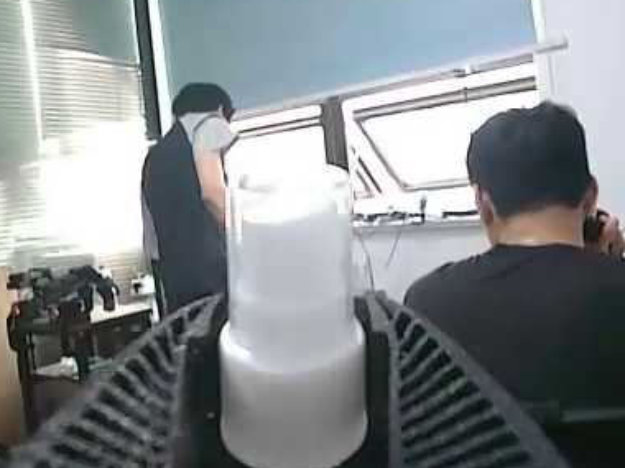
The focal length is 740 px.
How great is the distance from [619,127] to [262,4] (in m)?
1.515

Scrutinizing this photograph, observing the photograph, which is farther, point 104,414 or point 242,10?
point 242,10

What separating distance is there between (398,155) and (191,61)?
1108 millimetres

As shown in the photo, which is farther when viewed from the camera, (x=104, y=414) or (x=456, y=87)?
(x=456, y=87)

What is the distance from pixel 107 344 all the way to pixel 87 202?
1.024 meters

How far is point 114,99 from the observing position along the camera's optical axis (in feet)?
11.156

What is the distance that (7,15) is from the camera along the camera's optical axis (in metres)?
3.136

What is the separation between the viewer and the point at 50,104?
10.556 ft

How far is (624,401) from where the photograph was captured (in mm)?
853

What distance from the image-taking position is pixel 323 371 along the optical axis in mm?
113

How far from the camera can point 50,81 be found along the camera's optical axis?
3223 millimetres

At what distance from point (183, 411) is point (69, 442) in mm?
14

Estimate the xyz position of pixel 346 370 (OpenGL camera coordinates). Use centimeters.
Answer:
(0.5, -2.0, -11.4)

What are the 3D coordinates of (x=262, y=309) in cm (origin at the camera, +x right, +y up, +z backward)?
(-0.7, -1.1, -11.1)

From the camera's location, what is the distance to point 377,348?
113mm

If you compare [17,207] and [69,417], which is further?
[17,207]

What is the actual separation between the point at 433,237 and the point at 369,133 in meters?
0.469

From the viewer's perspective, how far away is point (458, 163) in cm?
260.6

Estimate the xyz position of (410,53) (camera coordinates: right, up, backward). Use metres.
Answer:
(0.351, 0.647, -2.620)

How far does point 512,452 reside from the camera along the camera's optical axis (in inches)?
3.58

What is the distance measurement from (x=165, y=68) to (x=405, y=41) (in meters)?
1.267
